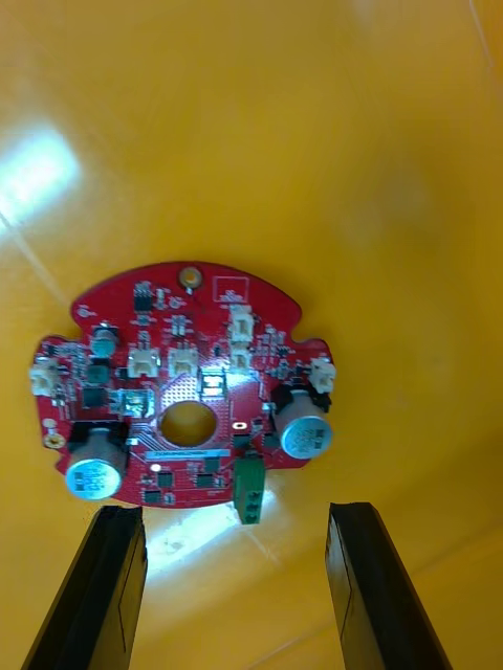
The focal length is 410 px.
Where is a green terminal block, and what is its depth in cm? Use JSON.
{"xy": [248, 475], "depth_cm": 13.6}
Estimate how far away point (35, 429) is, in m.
0.136
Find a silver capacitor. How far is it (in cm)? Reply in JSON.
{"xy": [301, 429], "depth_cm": 12.0}
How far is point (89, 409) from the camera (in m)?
0.126
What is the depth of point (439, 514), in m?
0.165
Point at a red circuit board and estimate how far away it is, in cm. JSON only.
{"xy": [203, 319], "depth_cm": 11.9}
